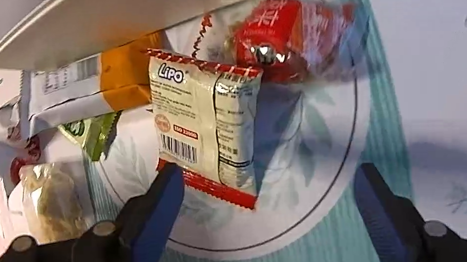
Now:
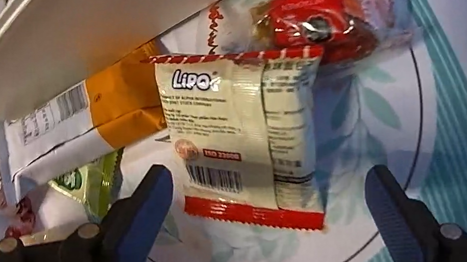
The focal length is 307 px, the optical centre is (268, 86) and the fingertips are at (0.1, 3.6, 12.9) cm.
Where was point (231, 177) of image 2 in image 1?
[190, 151]
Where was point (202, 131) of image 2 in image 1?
[174, 111]
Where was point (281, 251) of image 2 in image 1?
[218, 219]
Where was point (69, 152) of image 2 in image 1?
[78, 106]
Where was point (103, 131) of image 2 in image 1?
[106, 96]
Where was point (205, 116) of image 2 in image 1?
[177, 101]
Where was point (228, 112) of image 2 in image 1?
[191, 102]
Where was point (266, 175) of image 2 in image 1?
[213, 155]
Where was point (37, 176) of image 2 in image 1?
[50, 120]
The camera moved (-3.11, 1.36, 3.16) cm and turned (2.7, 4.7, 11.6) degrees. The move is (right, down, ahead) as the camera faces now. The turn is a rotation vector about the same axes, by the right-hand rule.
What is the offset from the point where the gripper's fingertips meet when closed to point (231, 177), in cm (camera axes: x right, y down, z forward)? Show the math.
In image 1: (190, 151)
Lens distortion: small
Corrected for the turn = (190, 151) rotated by (-2.7, -4.7, -11.6) degrees = (178, 185)
Shift in x = 178 − 231 = -53 px
Pixels from centre = 178 − 268 = -90 px
Depth = (focal length × move right − pixels from centre × move ahead) ÷ shift = (307 × (-3.11) − (-90) × 3.16) ÷ (-53) = (-954.77 − (-284.4)) ÷ (-53) = -670.37 ÷ (-53) = 12.6 cm
Right of the camera ≈ -1.6 cm
Down from the camera ≈ 3.9 cm
Offset = (right, down, depth) − fingertips = (-1.6, 3.9, 12.6) − (0.1, 3.6, 12.9) = (-1.7, 0.3, -0.3) cm
If I closed now, would that point be between the fingertips? yes
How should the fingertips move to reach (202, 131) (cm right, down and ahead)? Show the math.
In image 1: (174, 111)
Lens distortion: small
Corrected for the turn = (174, 111) rotated by (-2.7, -4.7, -11.6) degrees = (154, 148)
Shift in x = 154 − 202 = -48 px
Pixels from centre = 154 − 268 = -114 px
Depth = (focal length × move right − pixels from centre × move ahead) ÷ shift = (307 × (-3.11) − (-114) × 3.16) ÷ (-48) = (-954.77 − (-360.24)) ÷ (-48) = -594.53 ÷ (-48) = 12.4 cm
Right of the camera ≈ -2.8 cm
Down from the camera ≈ 1.9 cm
Offset = (right, down, depth) − fingertips = (-2.8, 1.9, 12.4) − (0.1, 3.6, 12.9) = (-2.9, -1.7, -0.5) cm
If I closed now, would that point be between the fingertips? no
